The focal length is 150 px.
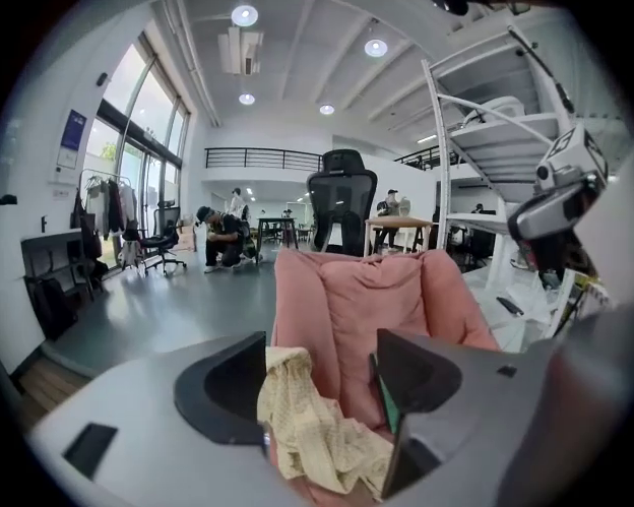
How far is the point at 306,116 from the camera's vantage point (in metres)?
5.22

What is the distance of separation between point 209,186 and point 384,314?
747.5 centimetres

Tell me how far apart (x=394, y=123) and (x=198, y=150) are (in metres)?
8.36

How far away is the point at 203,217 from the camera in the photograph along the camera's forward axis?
1684mm

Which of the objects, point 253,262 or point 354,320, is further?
point 253,262

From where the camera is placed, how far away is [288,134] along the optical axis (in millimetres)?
5320

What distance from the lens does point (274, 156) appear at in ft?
18.01

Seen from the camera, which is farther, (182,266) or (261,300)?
(182,266)

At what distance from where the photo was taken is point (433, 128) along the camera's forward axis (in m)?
4.92

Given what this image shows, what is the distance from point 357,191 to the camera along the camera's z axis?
1.01 m

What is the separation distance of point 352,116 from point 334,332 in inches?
335.66

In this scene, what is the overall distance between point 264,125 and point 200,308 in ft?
22.50

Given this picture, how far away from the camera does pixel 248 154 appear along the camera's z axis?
5.16 meters

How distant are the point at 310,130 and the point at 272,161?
2114 millimetres

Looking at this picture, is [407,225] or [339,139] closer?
[407,225]

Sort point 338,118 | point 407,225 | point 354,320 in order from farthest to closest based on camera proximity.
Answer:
point 338,118
point 407,225
point 354,320

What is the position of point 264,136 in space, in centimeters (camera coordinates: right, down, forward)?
(-210.1, -464.6, 509.3)

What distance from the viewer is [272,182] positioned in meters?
5.83

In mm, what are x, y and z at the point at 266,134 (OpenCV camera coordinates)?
(-2028, -4744, 5092)

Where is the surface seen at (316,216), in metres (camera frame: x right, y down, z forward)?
(-0.005, -0.292, 1.202)

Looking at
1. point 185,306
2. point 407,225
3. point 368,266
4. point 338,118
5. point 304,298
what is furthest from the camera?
point 338,118

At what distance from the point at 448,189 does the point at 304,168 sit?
21.108ft

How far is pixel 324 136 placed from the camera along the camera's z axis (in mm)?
5753
